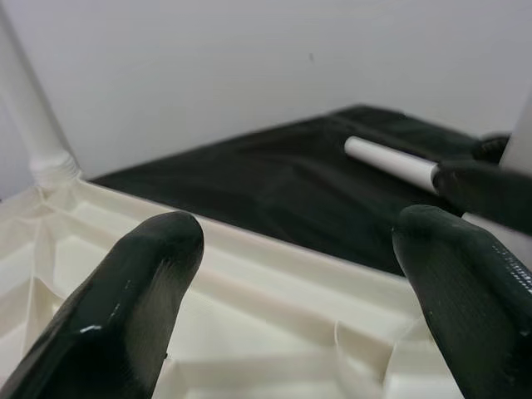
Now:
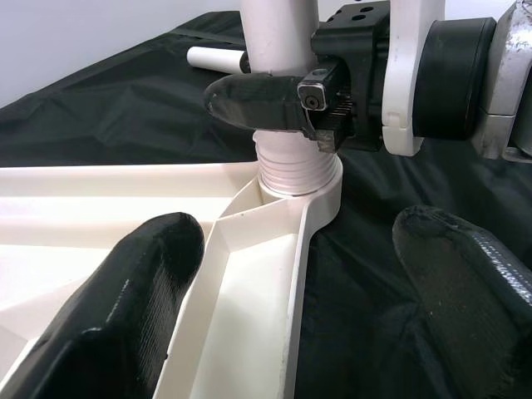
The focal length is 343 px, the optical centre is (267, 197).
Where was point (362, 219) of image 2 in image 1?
out of view
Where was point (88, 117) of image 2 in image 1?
[252, 182]
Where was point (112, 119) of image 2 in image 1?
[273, 189]
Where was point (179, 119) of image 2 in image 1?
[336, 207]
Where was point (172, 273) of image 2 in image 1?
on the gripper
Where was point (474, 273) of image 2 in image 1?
on the gripper
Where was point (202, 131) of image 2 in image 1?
[359, 226]
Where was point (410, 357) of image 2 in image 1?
out of view
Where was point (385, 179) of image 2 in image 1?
out of view
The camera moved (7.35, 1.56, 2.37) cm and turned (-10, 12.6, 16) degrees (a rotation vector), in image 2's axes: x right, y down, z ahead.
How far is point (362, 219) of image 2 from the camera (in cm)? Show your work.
Match in image 1: out of view, so can't triangulate
Depth by eye ≈ 22.4 cm
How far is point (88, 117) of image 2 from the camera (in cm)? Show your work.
Match in image 1: (252, 182)
Lens distortion: small
Corrected for the turn = (252, 182) rotated by (10, -12.6, -16) degrees = (162, 136)
Disparity in x = 162 − 88 = 74 px
Pixels from centre = 162 − 267 = -105 px
Depth = (focal length × move right − pixels from centre × move ahead) ÷ disparity = (343 × 7.35 − (-105) × 2.37) ÷ 74 = (2521.05 − (-248.85)) ÷ 74 = 2769.9 ÷ 74 = 37.4 cm
